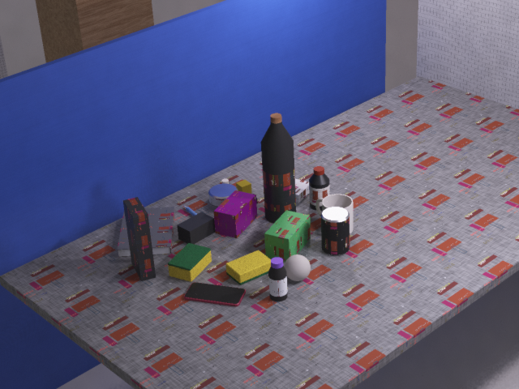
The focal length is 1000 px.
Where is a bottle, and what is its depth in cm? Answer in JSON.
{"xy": [278, 170], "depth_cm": 267.1}
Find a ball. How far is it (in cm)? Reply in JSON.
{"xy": [297, 267], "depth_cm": 247.4}
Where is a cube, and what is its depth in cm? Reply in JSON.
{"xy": [244, 186], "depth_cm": 288.4}
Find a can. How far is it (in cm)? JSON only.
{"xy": [220, 193], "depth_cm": 285.0}
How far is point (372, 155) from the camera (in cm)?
307.6
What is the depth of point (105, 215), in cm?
301.8
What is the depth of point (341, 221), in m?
2.55
